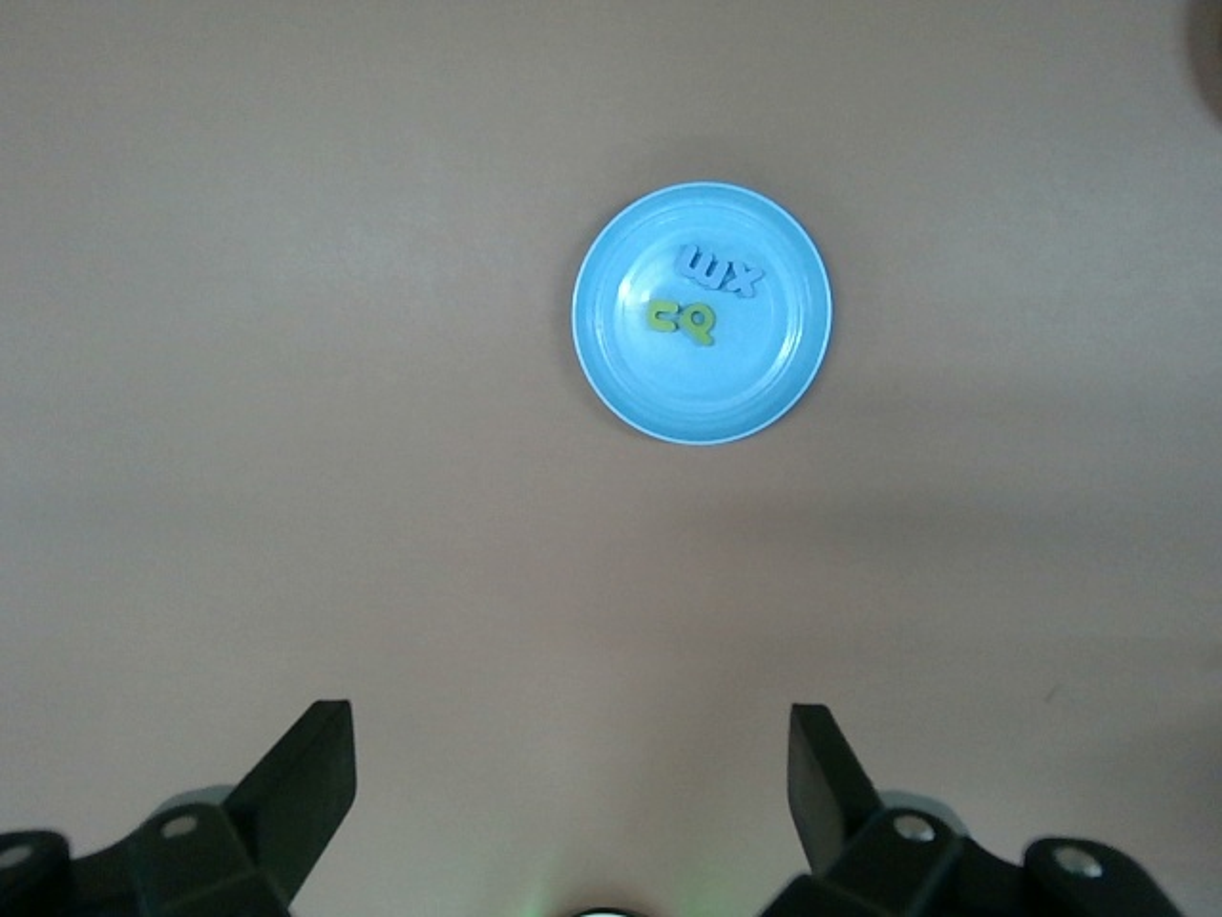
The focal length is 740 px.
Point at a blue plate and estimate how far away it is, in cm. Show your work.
Location: (701, 297)
Edge pixels: (702, 182), (702, 444)
Span in pixels = 444 - 182 = 262 px
Actual span ≈ 20.0 cm
Distance from the camera = focal length × actual span / span in pixels = 740 × 20.0 / 262 = 56.5 cm
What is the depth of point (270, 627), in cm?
66.6
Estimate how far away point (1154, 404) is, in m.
0.59
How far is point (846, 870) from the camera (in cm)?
9.4
